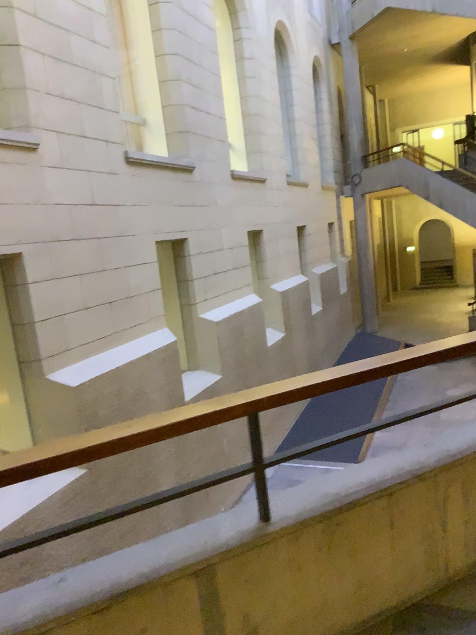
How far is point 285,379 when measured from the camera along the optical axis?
5.98ft

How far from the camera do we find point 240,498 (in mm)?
1834

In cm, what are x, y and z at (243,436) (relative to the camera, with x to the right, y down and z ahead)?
(2, 41, 172)

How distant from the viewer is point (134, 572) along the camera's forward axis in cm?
158

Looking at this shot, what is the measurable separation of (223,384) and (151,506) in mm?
457

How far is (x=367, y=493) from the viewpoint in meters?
1.89

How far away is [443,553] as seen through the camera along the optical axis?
2.06 metres

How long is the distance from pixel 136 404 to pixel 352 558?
950 millimetres

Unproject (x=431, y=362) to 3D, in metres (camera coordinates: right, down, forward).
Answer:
(0.73, 0.19, 1.98)

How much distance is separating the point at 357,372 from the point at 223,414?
1.75ft

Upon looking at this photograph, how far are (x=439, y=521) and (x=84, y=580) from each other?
1319 mm

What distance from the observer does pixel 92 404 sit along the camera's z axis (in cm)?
158

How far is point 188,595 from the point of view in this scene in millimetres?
1599

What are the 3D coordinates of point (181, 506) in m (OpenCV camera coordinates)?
(-0.18, 0.65, 1.74)

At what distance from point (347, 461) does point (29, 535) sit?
1.15 m

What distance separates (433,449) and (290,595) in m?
0.82

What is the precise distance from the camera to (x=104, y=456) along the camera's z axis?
1496 millimetres

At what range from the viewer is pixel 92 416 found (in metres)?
1.57
